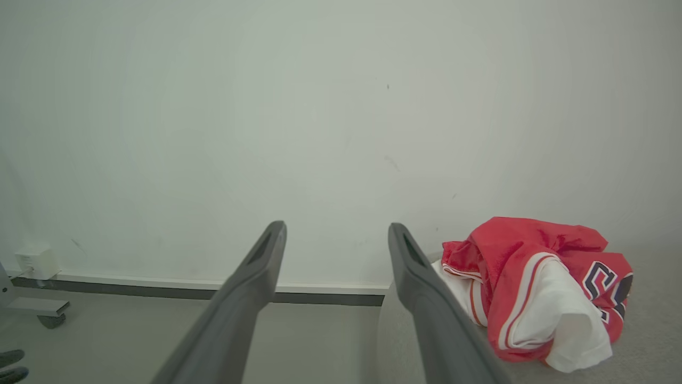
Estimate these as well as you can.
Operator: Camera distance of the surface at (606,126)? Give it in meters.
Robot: 0.552m
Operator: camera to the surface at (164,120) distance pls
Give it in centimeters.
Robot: 59.5cm
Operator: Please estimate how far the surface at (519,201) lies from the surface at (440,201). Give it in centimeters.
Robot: 19.4cm
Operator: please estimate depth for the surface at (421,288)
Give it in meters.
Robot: 0.077m
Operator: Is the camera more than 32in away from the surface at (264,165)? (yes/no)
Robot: No
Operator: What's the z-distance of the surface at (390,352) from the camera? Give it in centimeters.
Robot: 37.0cm
